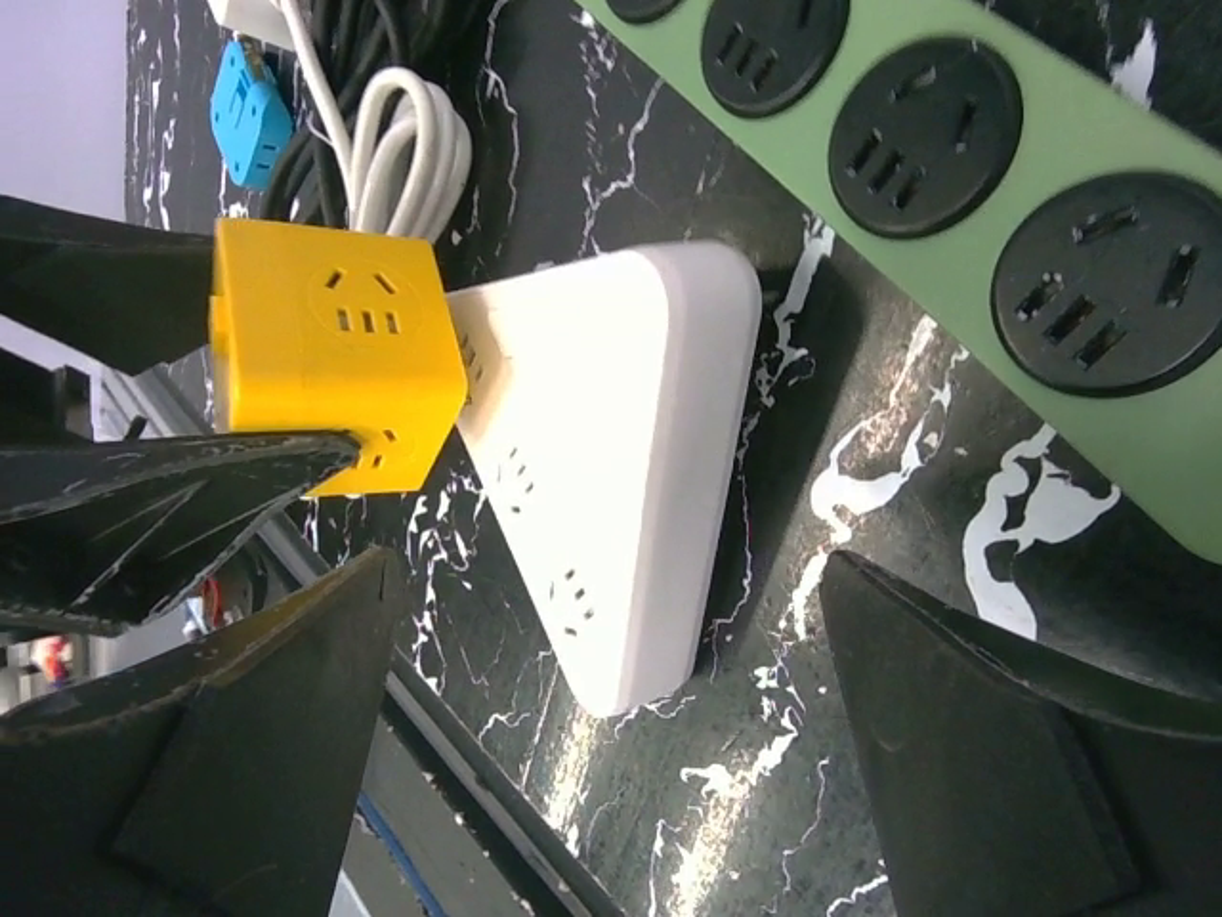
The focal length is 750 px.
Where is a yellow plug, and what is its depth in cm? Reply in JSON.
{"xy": [329, 329], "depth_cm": 19.4}
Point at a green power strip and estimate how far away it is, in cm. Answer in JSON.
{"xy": [1156, 440], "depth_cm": 12.0}
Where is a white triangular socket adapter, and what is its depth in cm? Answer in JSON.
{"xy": [608, 362], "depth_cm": 17.7}
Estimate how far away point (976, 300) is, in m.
0.137
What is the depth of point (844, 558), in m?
0.136
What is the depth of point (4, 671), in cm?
102.0
